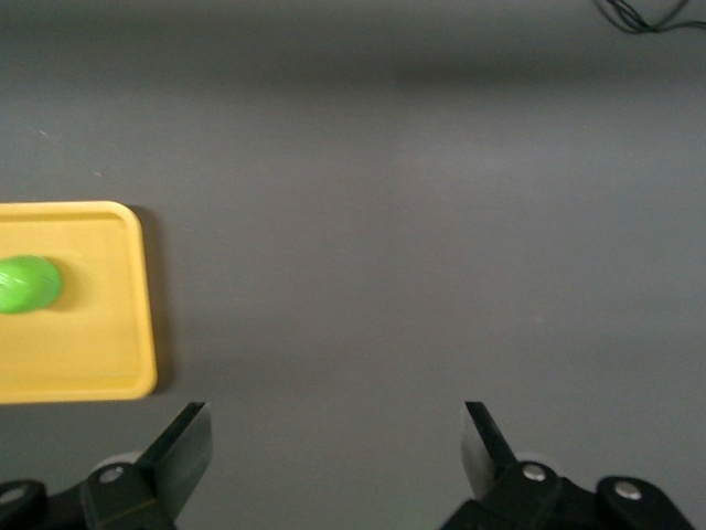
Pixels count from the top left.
(1) Measure the apple @ x=28, y=284 to point x=417, y=342, straight line. [centimetres]
Solution: 49.7
(2) What's the z-distance of point x=690, y=494 from the camera in centimetres?
Solution: 65.3
(3) I need to know which of the apple @ x=28, y=284 and point x=104, y=416 is farther from the camera.
Solution: point x=104, y=416
(4) how far away is point x=248, y=89 from the camera in this shot
[centimetres]
Solution: 54.2
(5) If I drew a straight line from point x=541, y=229 to point x=245, y=419, how long would it be in centimetres?
Solution: 49.4
(6) i need the depth for point x=466, y=171
[centimetres]
Solution: 56.5
